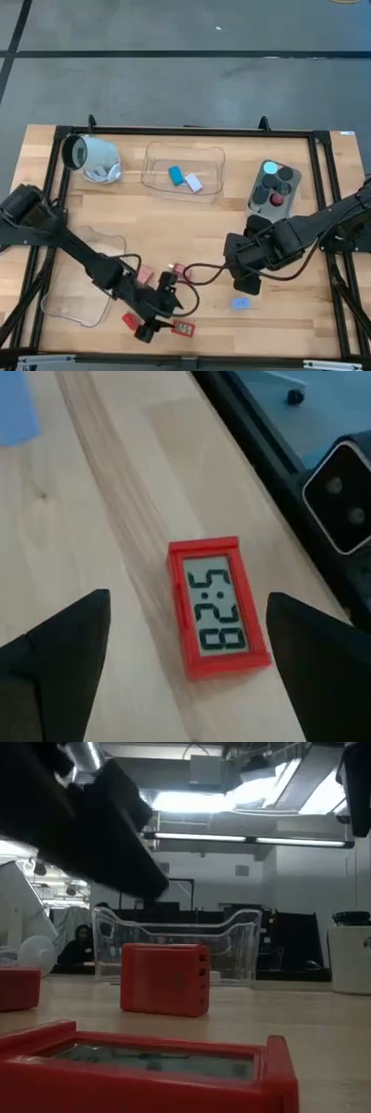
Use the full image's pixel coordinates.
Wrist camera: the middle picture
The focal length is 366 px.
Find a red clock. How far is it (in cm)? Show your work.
Pixel: (218, 607)
Endpoints: (205, 539), (229, 674)
Size in pixels = sqrt((229 - 205)**2 + (674 - 539)**2) = 137 px
Real size ~ 6.2 cm
Depth = focal length * real size / size in pixels = 366 * 6.2 / 137 = 16.6 cm
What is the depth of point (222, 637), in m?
0.159
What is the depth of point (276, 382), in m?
1.265
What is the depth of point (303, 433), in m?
1.182
